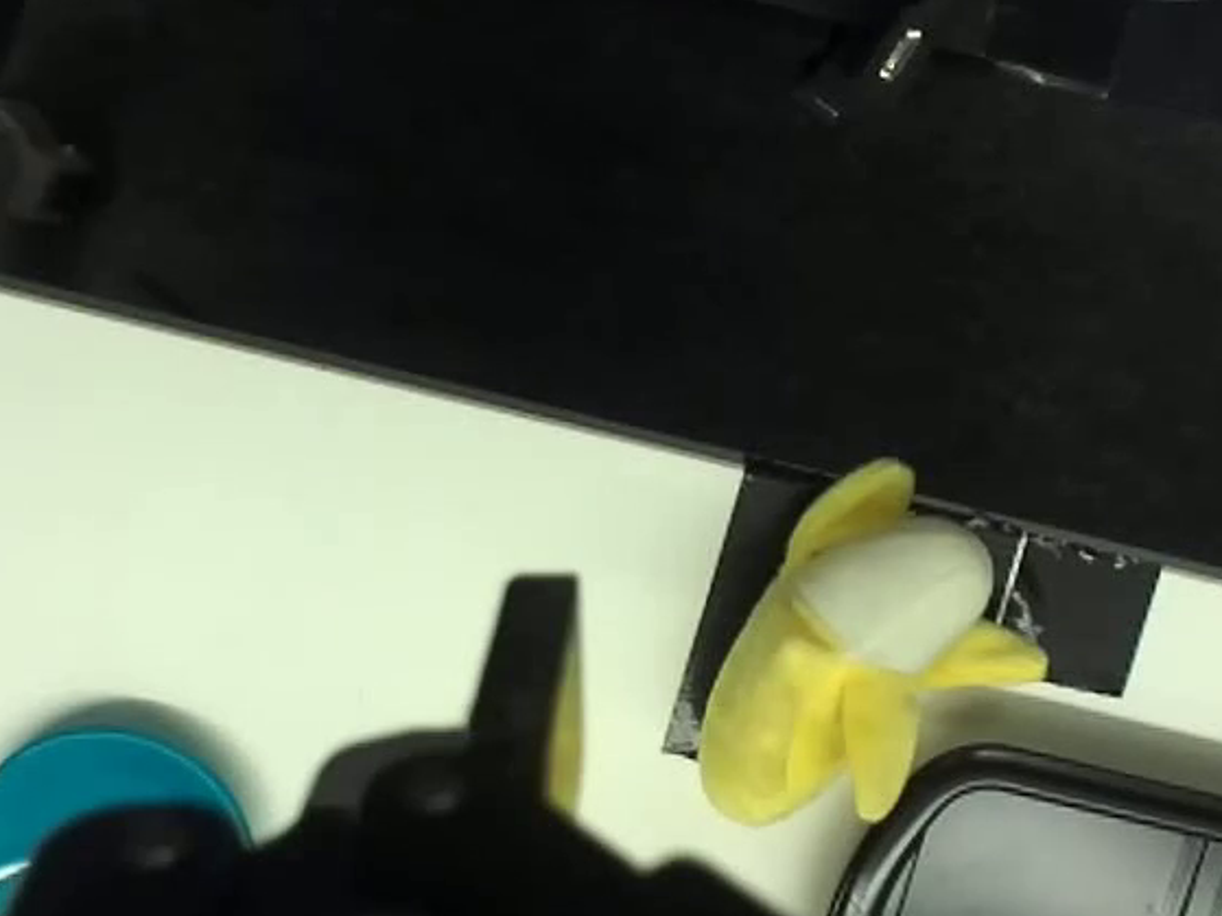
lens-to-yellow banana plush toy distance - 497 millimeters
